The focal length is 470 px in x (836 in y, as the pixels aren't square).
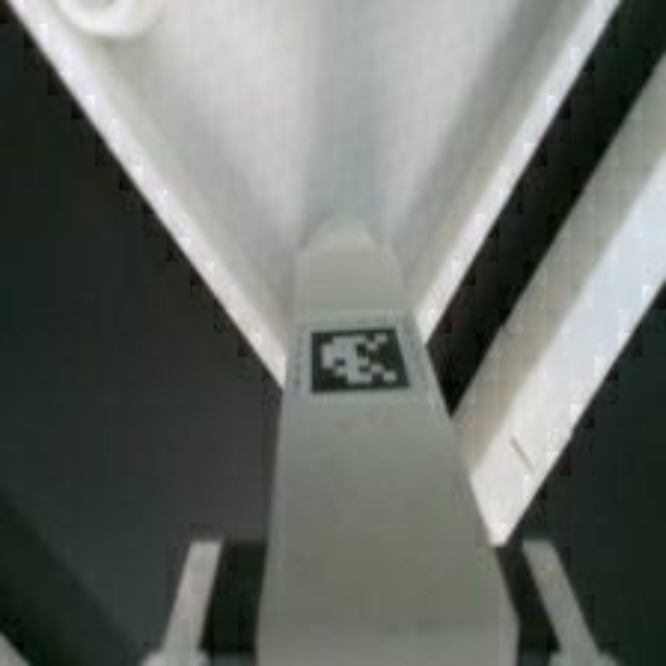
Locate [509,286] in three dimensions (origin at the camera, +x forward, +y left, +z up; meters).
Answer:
(0.190, -0.070, 0.009)

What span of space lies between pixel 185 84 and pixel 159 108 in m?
0.011

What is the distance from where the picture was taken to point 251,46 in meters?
0.170

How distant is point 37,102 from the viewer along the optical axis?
0.563 ft

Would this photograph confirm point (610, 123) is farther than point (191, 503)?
No

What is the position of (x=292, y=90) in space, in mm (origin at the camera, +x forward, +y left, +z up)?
(173, 17, 49)

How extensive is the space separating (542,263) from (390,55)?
0.076m

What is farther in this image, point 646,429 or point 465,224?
point 646,429

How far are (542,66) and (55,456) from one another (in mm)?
207

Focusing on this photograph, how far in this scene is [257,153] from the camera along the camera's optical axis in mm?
176

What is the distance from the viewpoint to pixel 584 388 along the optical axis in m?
0.166

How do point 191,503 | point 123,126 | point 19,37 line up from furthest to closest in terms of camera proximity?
1. point 191,503
2. point 19,37
3. point 123,126

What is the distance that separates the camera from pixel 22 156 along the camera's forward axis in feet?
0.573

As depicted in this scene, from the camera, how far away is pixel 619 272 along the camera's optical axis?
16.0 cm

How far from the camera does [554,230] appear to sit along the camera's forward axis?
0.614 ft

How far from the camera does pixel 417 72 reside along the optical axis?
0.571 ft

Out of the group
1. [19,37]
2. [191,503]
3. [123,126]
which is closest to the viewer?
[123,126]

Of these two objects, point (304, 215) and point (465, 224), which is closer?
point (465, 224)

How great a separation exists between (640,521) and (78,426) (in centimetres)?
24.4

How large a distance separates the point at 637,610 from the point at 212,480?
0.198m

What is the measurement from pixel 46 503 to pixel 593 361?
0.218m

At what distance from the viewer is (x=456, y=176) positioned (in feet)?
0.591

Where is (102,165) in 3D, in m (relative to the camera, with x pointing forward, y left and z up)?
(0.176, 0.088, 0.034)
